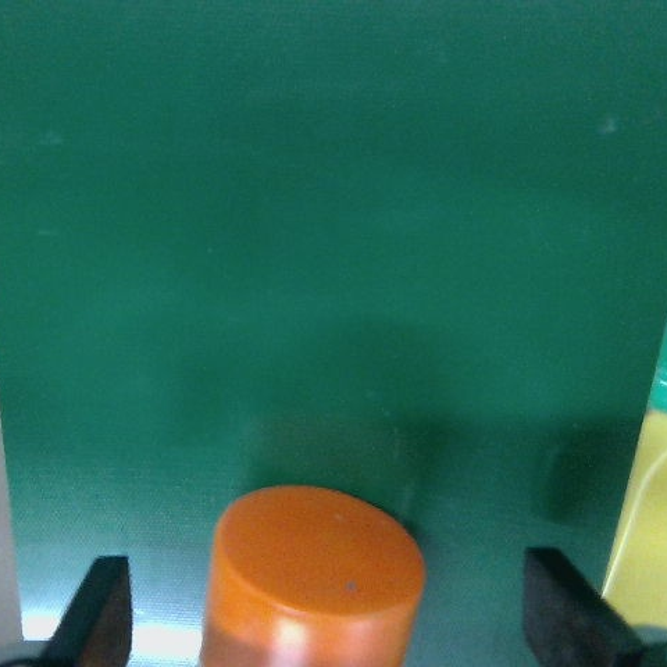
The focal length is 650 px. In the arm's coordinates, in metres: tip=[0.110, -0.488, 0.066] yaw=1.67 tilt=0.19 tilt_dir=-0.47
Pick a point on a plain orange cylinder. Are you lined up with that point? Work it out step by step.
Plain orange cylinder: at (317, 582)
Going straight down, the gripper lands at: (322, 562)
Offset right in the picture ~ 0.001 m
Offset up in the picture ~ 0.016 m (measured parallel to the ground, though from here the point appears below the landing spot)
Picture right, in the arm's axes = (cos(yaw), sin(yaw)) = (cos(1.67), sin(1.67)) = (-0.099, 0.995)
Picture up, in the arm's axes = (-sin(yaw), cos(yaw)) = (-0.995, -0.099)
Move = offset right * picture right + offset up * picture up = 0.001 * (-0.099, 0.995) + 0.016 * (-0.995, -0.099) = (-0.016, -0.001) m
Goal = tip + move = (0.110, -0.488) + (-0.016, -0.001) = (0.094, -0.489) m
Length of the move = sqrt((-0.016)**2 + (-0.001)**2) = 0.016 m
Lined up (within 0.02 m)? 0.016 < 0.02, so yes
